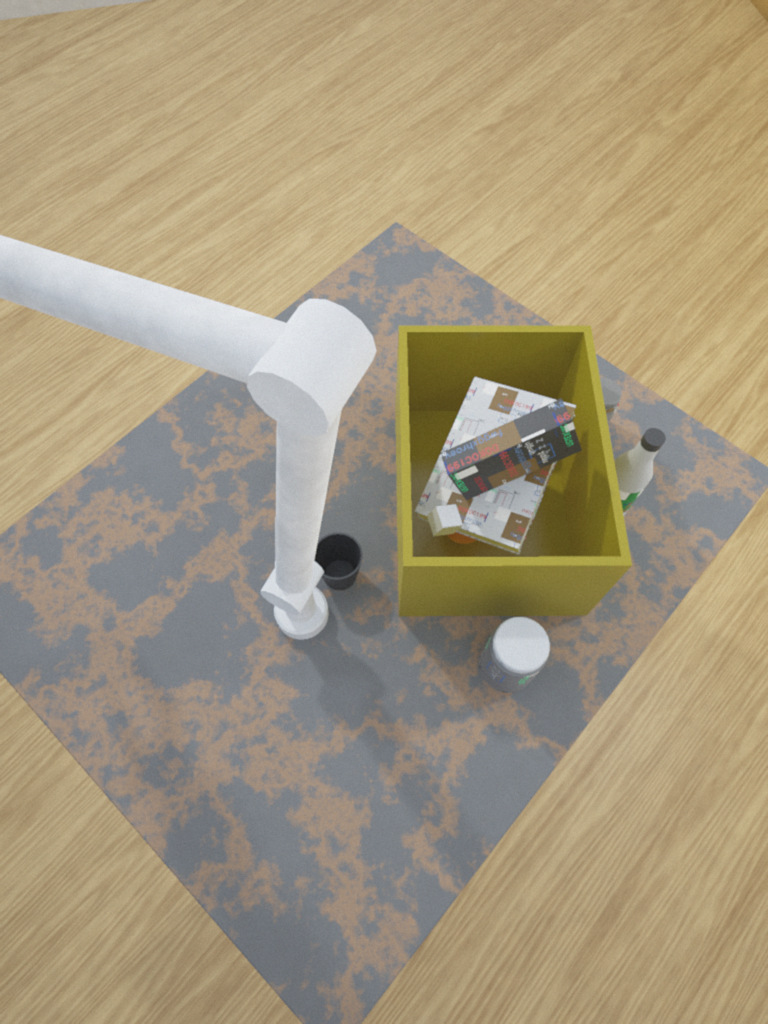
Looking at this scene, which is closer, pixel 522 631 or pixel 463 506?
pixel 522 631

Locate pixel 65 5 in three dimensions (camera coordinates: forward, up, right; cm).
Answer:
(333.6, 242.0, -152.2)

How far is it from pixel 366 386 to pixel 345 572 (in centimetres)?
37.2

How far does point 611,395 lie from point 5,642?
105.1 cm

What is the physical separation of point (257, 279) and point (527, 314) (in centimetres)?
154.4

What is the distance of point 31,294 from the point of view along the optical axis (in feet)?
1.757

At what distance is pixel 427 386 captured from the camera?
1.208 metres

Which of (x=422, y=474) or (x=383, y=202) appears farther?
(x=383, y=202)

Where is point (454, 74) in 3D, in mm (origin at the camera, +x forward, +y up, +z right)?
(3176, 1990, 321)

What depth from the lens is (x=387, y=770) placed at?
1.010 metres

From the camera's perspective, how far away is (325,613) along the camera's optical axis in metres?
1.077

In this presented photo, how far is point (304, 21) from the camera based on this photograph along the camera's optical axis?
3.340m

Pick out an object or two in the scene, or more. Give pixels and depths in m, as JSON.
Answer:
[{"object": "block", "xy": [444, 520], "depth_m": 0.985}, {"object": "box", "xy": [512, 450], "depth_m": 0.938}]

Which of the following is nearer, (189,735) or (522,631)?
(522,631)

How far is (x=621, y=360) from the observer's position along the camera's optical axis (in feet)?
8.146

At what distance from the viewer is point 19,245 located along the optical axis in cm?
54.8

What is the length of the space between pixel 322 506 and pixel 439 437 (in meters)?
0.599

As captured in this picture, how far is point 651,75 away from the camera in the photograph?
3.185m
